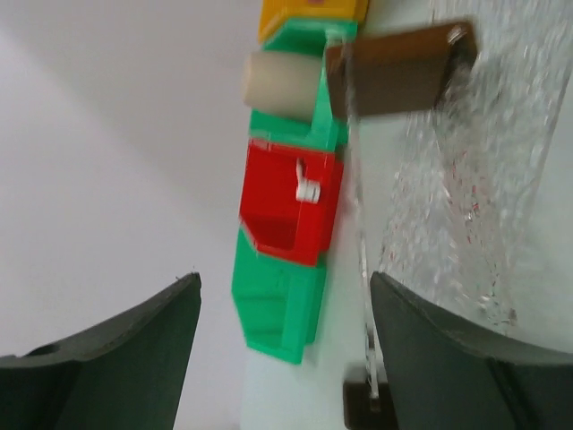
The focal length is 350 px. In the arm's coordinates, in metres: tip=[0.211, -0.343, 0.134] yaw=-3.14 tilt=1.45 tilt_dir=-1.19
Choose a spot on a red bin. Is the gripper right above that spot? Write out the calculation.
Red bin: at (289, 223)
Going straight down, the gripper lands at: (505, 270)
Offset right in the image ~ -0.290 m
Offset up in the image ~ 0.101 m
Image right, in the arm's axes = (cos(yaw), sin(yaw)) = (cos(-3.14), sin(-3.14)) = (-1.000, -0.002)
Image up, in the arm's axes = (-sin(yaw), cos(yaw)) = (0.002, -1.000)
Move = offset right * image right + offset up * image up = -0.290 * (-1.000, -0.002) + 0.101 * (0.002, -1.000) = (0.290, -0.100) m
Target = tip + move = (0.211, -0.343) + (0.290, -0.100) = (0.501, -0.443) m
Length of the move = sqrt(0.290**2 + (-0.100)**2) = 0.307 m
Lined up (within 0.02 m)? 0.307 >= 0.02, so no
